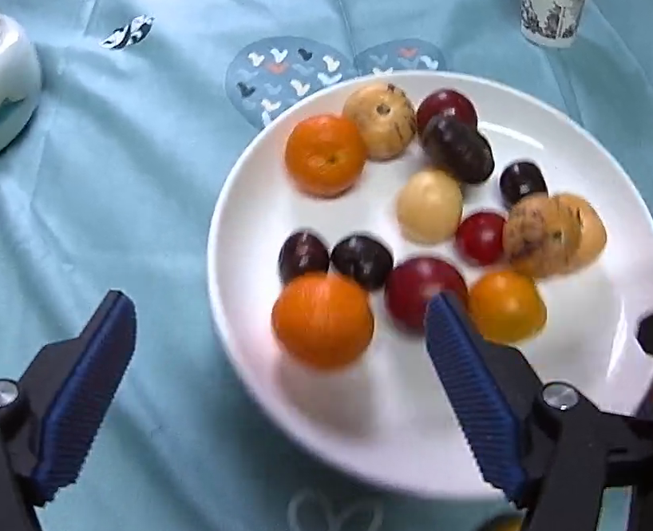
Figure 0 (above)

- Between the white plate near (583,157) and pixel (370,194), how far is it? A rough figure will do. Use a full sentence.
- Measured point to point, pixel (370,194) and the white plate near (583,157) are 14cm apart.
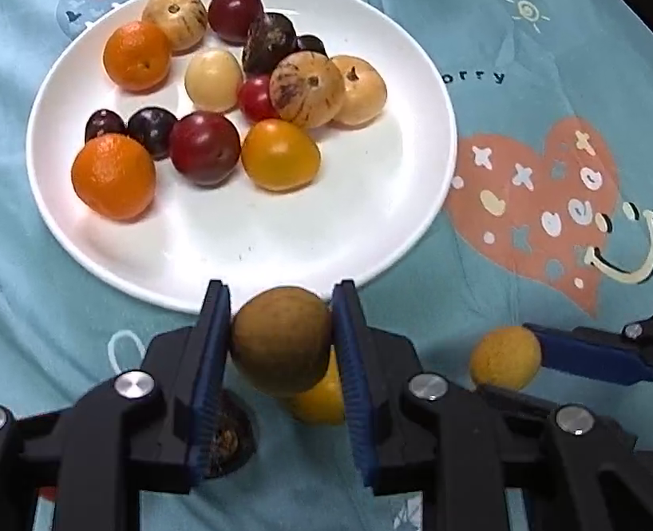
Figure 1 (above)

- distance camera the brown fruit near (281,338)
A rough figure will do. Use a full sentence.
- In camera coordinates, the brown fruit near (281,338) has a depth of 12cm.
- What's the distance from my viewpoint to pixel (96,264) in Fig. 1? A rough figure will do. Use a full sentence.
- From where the picture was taken, pixel (96,264) in Fig. 1 is about 21cm away.
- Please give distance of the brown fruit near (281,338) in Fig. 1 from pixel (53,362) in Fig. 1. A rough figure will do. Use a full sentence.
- Measured point to point, the brown fruit near (281,338) in Fig. 1 and pixel (53,362) in Fig. 1 are 17cm apart.
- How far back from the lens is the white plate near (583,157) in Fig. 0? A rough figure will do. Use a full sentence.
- Along the camera's viewing axis, the white plate near (583,157) in Fig. 0 is 28cm out.
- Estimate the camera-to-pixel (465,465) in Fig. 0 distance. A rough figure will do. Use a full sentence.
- Pixel (465,465) in Fig. 0 sits 20cm from the camera.
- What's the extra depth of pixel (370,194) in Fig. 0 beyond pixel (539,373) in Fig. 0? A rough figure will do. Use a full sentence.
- Taking pixel (539,373) in Fig. 0 as the reference, pixel (370,194) in Fig. 0 is farther away by 5cm.
